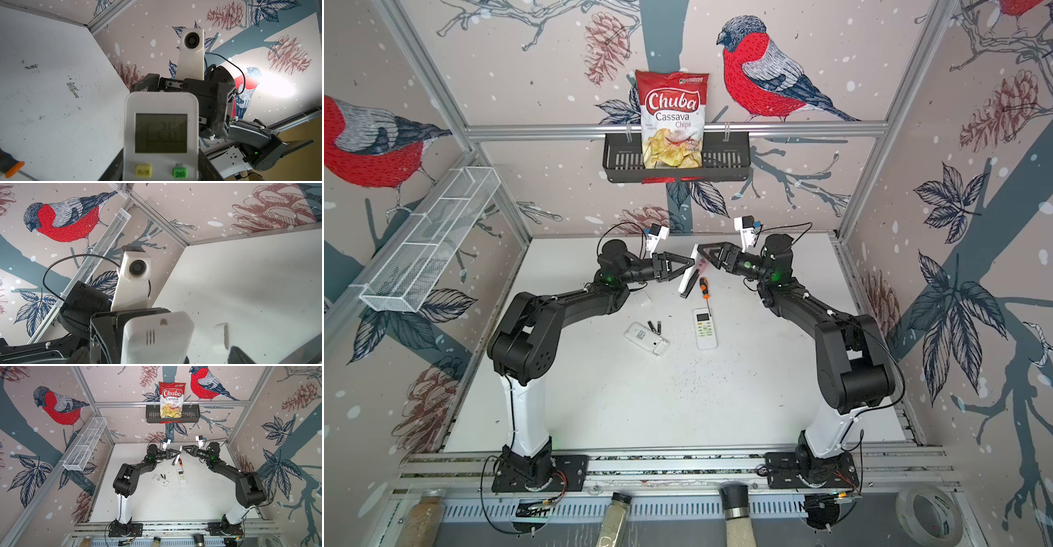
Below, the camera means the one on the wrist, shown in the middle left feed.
As far as I can tell, the knife at x=310, y=352 is 21.5 cm from the camera.
The arm's lateral step to align the jaws with the knife at x=310, y=352 is 21.4 cm right.
